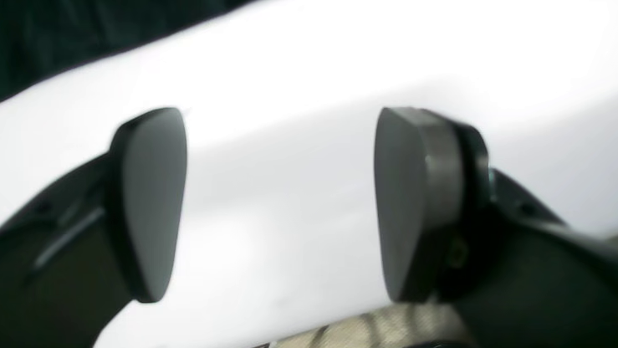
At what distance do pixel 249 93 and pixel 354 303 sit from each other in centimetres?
9.7

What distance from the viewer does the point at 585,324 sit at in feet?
0.210

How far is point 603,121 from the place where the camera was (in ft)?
0.591

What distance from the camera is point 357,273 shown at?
183mm

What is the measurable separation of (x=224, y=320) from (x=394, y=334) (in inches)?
32.41

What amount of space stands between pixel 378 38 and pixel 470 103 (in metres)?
0.047

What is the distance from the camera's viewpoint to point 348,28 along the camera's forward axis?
7.67 inches

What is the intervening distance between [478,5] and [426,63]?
3.3 cm

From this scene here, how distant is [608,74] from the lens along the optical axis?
18.2cm

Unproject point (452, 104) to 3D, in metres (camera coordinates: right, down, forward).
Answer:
(0.058, -0.029, 0.187)

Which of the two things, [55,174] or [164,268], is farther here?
[55,174]

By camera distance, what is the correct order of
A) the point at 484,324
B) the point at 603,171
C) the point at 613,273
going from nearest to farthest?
the point at 613,273 < the point at 484,324 < the point at 603,171

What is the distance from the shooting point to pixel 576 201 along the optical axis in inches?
7.00

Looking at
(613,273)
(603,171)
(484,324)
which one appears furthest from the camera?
(603,171)

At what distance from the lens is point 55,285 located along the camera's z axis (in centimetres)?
7.3

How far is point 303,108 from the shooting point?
0.192 metres

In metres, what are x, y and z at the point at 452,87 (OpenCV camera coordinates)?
(0.059, -0.036, 0.188)

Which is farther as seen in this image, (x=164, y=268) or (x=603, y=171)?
(x=603, y=171)

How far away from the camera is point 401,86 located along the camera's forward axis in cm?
18.9

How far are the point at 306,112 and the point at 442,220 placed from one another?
0.118m

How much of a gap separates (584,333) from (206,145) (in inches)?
6.22

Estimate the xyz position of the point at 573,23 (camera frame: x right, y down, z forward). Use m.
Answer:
(0.107, -0.061, 0.186)
